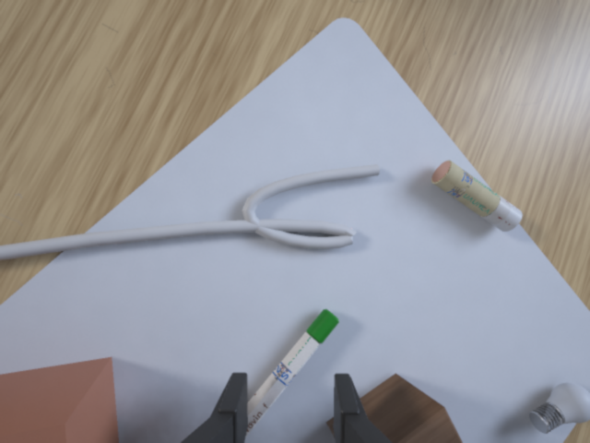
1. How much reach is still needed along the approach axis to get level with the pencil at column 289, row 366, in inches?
0.6 inches
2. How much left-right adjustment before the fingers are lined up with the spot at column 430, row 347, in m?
Right by 0.073 metres
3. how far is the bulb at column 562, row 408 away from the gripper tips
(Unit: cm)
15.3 centimetres
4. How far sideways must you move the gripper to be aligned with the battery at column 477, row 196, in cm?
Right by 9.5 centimetres
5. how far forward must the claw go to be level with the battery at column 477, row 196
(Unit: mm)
46 millimetres
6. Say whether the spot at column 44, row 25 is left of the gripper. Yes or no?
Yes
